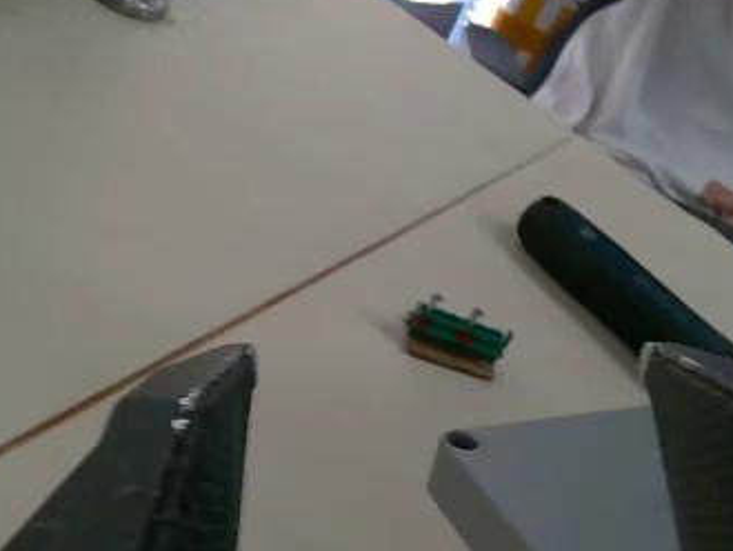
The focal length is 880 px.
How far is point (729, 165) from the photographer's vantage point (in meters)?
1.118

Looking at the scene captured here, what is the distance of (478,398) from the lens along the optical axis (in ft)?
1.257

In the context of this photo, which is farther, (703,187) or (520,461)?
(703,187)

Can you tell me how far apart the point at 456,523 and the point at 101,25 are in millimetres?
391

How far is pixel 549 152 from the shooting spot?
656mm

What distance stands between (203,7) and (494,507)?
46.7cm

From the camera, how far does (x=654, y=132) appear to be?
1.125m

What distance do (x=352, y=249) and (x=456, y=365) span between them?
0.266 feet

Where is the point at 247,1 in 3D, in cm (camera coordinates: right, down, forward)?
(-8.2, -18.9, 61.0)

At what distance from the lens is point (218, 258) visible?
37.5 cm

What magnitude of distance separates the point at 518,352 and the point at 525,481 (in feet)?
0.803

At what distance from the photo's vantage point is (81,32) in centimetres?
47.4

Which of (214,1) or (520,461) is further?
(214,1)

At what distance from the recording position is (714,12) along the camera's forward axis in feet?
3.540

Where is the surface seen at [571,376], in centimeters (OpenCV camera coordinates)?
(10.2, 5.0, 43.3)

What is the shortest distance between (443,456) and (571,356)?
0.876 ft

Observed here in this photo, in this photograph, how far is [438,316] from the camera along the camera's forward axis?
38.9cm

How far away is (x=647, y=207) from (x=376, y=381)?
1.248 feet

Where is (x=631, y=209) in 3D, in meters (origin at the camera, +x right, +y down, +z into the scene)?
(0.196, -0.048, 0.644)

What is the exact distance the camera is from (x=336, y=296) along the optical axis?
394mm

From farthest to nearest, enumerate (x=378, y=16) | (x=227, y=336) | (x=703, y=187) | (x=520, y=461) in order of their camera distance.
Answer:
(x=703, y=187), (x=378, y=16), (x=227, y=336), (x=520, y=461)

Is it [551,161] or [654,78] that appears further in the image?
[654,78]

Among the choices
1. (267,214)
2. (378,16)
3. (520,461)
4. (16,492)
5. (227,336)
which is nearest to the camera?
(520,461)
